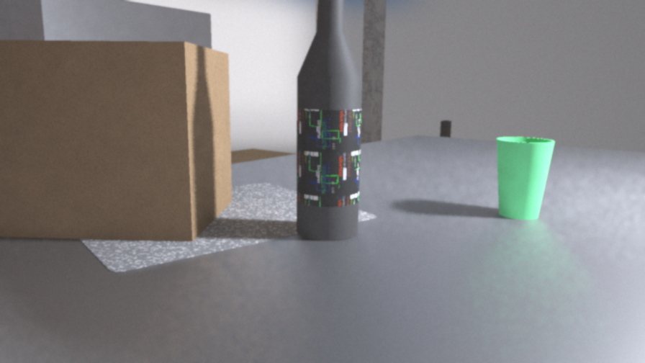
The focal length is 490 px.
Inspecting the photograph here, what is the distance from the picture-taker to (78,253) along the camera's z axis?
20.50 inches

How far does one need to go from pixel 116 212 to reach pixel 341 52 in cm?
31.1

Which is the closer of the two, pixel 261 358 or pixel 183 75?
pixel 261 358

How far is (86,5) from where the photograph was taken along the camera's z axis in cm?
173.3

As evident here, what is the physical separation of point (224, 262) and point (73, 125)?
229 mm

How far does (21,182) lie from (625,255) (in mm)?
675

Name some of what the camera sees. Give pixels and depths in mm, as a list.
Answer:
- cup (522, 175): 659 mm

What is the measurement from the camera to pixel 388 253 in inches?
21.00

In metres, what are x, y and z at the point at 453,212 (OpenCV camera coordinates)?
(0.188, 0.045, 0.708)

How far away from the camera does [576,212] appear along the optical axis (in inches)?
28.41

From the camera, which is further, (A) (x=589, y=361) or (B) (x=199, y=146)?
(B) (x=199, y=146)

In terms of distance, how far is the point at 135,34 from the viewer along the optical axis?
6.218 ft

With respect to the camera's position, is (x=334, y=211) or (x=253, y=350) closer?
(x=253, y=350)

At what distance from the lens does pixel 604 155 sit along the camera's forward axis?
1.35 metres

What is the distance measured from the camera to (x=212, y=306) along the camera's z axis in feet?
1.31

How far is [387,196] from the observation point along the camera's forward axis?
0.81 meters

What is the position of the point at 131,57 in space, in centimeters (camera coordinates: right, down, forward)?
(-20.4, -13.1, 52.5)

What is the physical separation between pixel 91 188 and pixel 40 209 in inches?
2.62
